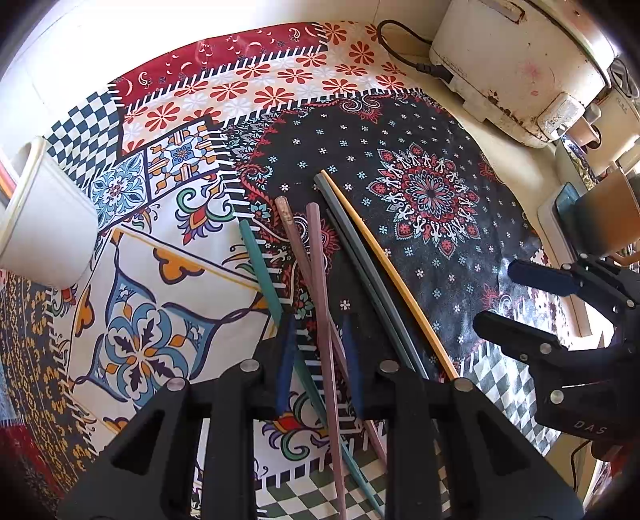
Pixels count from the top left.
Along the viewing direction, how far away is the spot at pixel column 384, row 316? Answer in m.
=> 0.142 metres.
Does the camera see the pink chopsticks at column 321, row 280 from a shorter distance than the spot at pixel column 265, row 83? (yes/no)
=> Yes.
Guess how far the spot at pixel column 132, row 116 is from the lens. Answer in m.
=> 0.174 metres.
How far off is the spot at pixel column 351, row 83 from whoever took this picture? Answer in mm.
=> 221 millimetres.
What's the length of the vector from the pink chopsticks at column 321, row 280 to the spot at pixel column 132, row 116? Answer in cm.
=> 26.6 centimetres.
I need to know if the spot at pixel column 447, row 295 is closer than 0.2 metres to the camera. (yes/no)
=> Yes.
